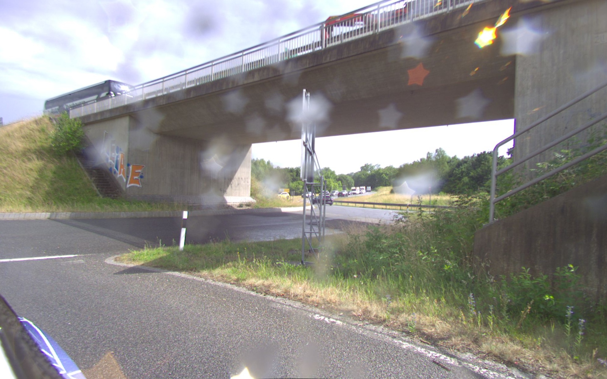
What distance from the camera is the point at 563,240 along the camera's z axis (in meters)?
4.13

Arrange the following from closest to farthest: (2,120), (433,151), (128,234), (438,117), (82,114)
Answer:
(128,234) < (438,117) < (82,114) < (2,120) < (433,151)

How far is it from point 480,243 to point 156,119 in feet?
64.2

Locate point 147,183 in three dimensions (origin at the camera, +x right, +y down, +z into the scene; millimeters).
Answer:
(-10385, -369, 21693)

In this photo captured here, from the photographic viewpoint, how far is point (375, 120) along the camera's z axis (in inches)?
672

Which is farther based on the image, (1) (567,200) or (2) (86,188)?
(2) (86,188)

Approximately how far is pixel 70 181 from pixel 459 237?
2149cm

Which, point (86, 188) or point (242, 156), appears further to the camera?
point (242, 156)

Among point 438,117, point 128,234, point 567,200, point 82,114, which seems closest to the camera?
point 567,200

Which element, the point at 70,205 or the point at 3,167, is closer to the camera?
the point at 70,205

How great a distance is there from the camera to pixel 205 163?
2547 centimetres

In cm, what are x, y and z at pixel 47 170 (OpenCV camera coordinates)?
(-1530, -110, 1924)

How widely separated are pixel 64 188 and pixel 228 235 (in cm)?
1331

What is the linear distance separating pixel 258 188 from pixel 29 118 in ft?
64.2

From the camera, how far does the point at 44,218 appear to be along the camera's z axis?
13504 millimetres

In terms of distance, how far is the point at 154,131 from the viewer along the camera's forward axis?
21.5 metres

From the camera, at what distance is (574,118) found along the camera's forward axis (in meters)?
7.48

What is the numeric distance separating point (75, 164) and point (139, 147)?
4.09 meters

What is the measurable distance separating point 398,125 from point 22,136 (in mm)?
24773

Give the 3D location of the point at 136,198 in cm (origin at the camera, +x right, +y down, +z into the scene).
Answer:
(-1068, 64, 2079)

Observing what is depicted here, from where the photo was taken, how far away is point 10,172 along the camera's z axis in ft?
60.2

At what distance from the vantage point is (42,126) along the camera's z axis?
2230 cm

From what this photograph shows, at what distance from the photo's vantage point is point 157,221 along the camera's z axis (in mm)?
14260
